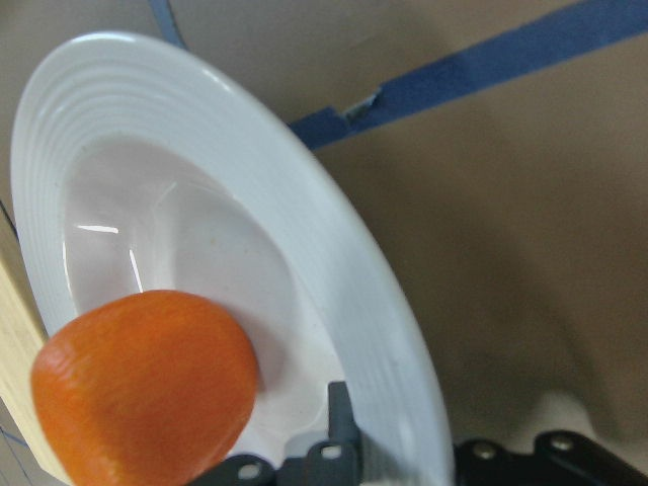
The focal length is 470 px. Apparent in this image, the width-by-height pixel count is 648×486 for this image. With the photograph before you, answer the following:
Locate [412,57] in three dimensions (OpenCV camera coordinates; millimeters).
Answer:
(21, -46, 116)

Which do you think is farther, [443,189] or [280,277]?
[280,277]

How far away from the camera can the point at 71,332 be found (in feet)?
0.472

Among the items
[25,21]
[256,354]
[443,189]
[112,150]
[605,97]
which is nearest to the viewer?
[605,97]

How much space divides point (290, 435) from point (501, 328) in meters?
0.104

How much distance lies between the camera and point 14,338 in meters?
0.383

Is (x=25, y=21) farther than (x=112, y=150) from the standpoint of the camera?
Yes

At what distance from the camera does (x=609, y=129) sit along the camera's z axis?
0.098 m

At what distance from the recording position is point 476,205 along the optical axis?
120 mm

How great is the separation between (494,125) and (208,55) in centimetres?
9.7

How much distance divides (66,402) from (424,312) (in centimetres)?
10.5

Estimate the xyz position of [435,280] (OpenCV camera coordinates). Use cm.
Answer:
(3.1, 1.1, 13.4)

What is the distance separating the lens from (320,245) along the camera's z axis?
0.103 meters

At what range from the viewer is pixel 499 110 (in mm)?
109

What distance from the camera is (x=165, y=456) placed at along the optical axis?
13.4 cm

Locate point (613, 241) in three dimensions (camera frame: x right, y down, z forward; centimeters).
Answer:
(6.5, 0.0, 10.6)

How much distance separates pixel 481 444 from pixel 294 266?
0.061 metres

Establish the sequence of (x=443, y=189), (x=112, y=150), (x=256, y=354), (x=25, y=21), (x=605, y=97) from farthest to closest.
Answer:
(x=25, y=21), (x=256, y=354), (x=112, y=150), (x=443, y=189), (x=605, y=97)

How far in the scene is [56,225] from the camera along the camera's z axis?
0.618ft

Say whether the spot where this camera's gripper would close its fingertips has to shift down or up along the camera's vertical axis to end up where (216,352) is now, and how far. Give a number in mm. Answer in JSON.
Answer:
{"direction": "up", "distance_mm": 21}

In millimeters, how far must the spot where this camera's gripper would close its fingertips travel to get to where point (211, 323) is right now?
59

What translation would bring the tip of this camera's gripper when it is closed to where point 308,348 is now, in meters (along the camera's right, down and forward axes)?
(-0.018, -0.020, 0.006)

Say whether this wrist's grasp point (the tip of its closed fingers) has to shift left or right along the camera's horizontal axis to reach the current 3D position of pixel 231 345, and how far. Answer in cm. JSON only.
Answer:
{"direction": "left", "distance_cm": 4.5}

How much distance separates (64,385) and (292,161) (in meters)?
0.092

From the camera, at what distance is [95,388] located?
13.1 centimetres

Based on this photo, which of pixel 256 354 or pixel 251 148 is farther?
pixel 256 354

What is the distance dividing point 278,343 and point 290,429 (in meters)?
0.042
